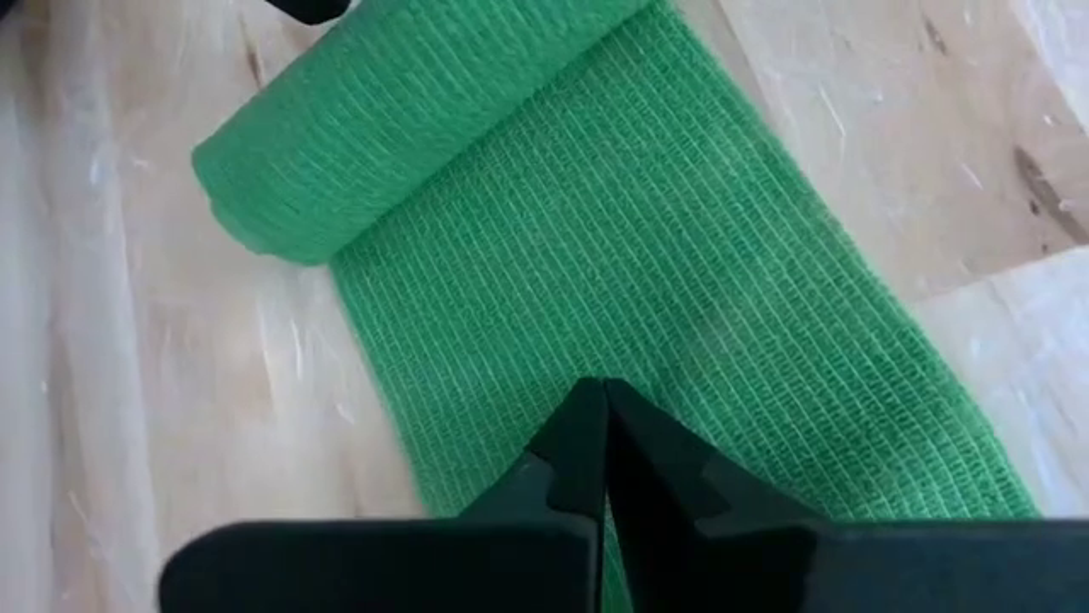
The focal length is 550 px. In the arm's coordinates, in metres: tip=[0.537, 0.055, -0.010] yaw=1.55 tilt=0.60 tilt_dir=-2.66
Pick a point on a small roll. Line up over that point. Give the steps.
Small roll: pixel (383, 128)
Going straight down, the gripper lands at: (608, 403)
Error right in the image ≈ -0.039 m
Error up in the image ≈ 0.052 m
Image right, in the arm's axes = (cos(yaw), sin(yaw)) = (cos(1.55), sin(1.55)) = (0.021, 1.000)
Image up, in the arm's axes = (-sin(yaw), cos(yaw)) = (-1.000, 0.021)
Move = error right · image right + error up · image up = -0.039 · (0.021, 1.000) + 0.052 · (-1.000, 0.021) = (-0.053, -0.038) m
New position = tip + move = (0.537, 0.055) + (-0.053, -0.038) = (0.484, 0.017) m
Length of the move = √((-0.053)² + (-0.038)²) = 0.065 m
Already lined up (within 0.02 m)? 0.065 ≥ 0.02, so no
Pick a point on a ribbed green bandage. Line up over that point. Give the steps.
Ribbed green bandage: pixel (681, 256)
Going straight down, the gripper lands at: (608, 403)
Error right in the image ≈ 0.015 m
Error up in the image ≈ 0.028 m
Image right, in the arm's axes = (cos(yaw), sin(yaw)) = (cos(1.55), sin(1.55)) = (0.021, 1.000)
Image up, in the arm's axes = (-sin(yaw), cos(yaw)) = (-1.000, 0.021)
Move = error right · image right + error up · image up = 0.015 · (0.021, 1.000) + 0.028 · (-1.000, 0.021) = (-0.028, 0.016) m
New position = tip + move = (0.537, 0.055) + (-0.028, 0.016) = (0.509, 0.071) m
Length of the move = √((-0.028)² + 0.016²) = 0.032 m
Already lined up (within 0.02 m)? 0.032 ≥ 0.02, so no
